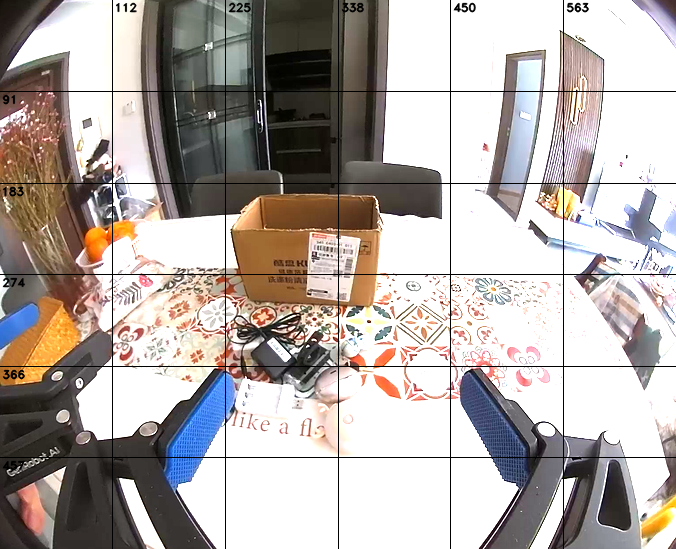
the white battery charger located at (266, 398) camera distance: 13.2 inches
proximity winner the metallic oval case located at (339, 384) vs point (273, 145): the metallic oval case located at (339, 384)
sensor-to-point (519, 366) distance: 14.3 inches
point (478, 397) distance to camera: 3.4 inches
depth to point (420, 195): 36.6 inches
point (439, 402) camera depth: 13.0 inches
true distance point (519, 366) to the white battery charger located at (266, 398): 15.9 inches
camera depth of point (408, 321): 18.1 inches
